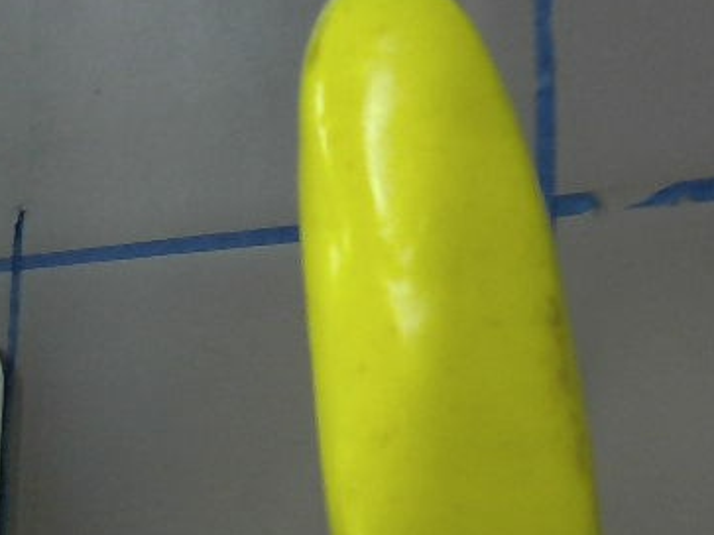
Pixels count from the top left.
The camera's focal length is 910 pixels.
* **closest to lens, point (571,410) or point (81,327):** Point (571,410).
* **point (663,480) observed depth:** 372 millimeters.
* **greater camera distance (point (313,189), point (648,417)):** Point (648,417).
